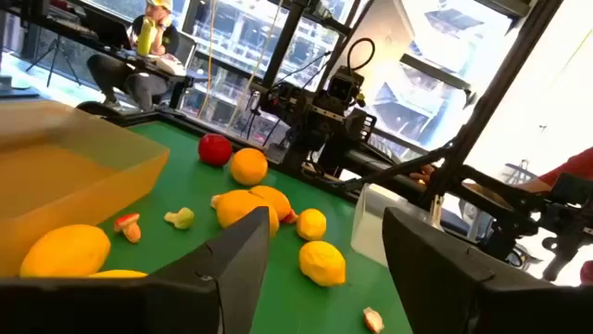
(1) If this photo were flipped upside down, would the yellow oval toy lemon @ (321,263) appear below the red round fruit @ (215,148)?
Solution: No.
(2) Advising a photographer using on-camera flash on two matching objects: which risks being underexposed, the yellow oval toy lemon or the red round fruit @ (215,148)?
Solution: The red round fruit.
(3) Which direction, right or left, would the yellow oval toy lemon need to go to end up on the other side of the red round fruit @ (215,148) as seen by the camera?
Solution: Left.
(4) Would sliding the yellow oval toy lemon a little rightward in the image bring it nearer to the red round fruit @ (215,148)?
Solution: No.
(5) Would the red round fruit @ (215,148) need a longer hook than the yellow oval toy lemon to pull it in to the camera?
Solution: Yes.
